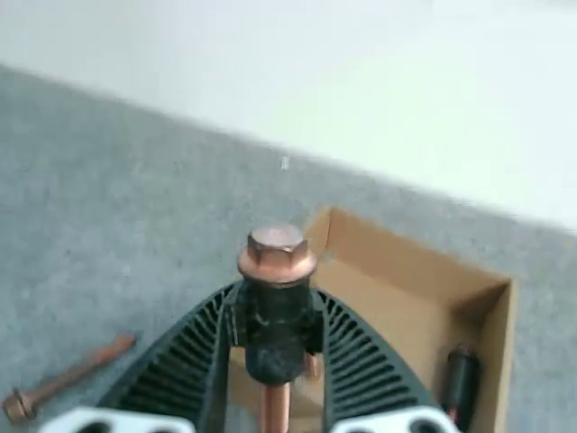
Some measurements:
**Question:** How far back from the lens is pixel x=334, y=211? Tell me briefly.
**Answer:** Estimated at 0.336 metres.

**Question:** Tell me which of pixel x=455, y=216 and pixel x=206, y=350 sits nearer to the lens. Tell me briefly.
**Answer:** Looks like pixel x=206, y=350.

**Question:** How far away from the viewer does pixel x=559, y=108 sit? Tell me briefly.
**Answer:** About 0.407 metres.

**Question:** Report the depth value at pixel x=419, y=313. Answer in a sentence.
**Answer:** It's roughly 0.321 metres from the lens.

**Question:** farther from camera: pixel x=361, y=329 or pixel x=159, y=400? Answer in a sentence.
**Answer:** Pixel x=361, y=329 lies farther out.

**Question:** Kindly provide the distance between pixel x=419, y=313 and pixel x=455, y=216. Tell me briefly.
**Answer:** 0.170 metres

